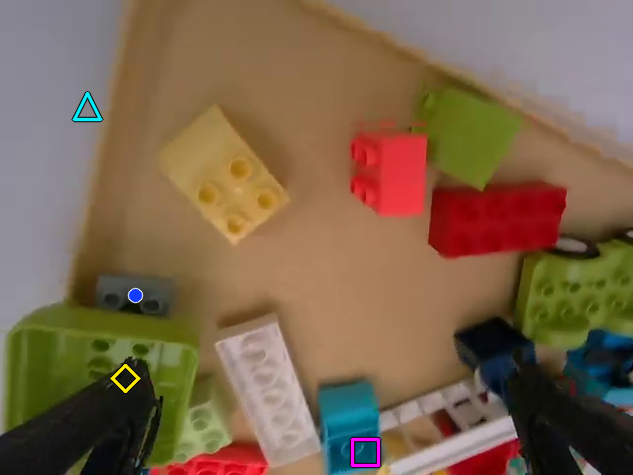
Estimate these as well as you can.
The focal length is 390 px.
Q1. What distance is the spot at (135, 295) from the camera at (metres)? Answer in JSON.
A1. {"answer_m": 0.168}

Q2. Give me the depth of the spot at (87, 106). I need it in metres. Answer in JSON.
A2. {"answer_m": 0.153}

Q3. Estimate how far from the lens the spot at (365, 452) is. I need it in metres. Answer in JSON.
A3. {"answer_m": 0.229}

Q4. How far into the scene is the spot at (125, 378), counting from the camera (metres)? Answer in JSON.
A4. {"answer_m": 0.083}

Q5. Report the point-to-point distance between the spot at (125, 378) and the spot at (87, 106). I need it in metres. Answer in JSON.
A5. {"answer_m": 0.120}

